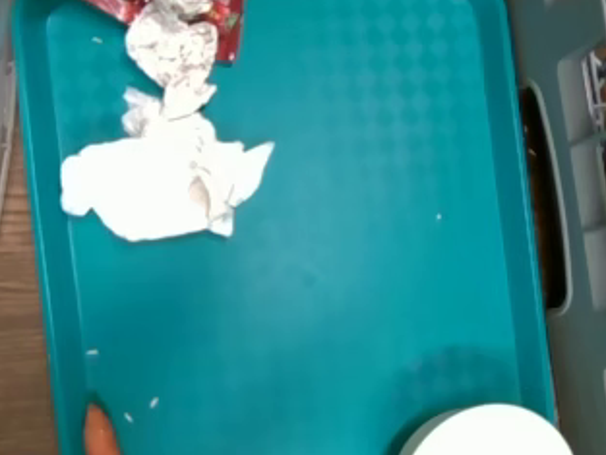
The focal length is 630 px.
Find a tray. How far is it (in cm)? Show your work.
Location: (306, 333)
Edge pixels: (45, 310), (533, 250)
Size in the image = √((533 - 45)² + (310 - 250)²) = 492 px
True size ≈ 30.0 cm
Distance = focal length · true size / size in the image = 630 · 30.0 / 492 = 38.4 cm
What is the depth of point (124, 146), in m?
0.340
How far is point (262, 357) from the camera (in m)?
0.386
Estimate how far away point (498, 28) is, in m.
0.416
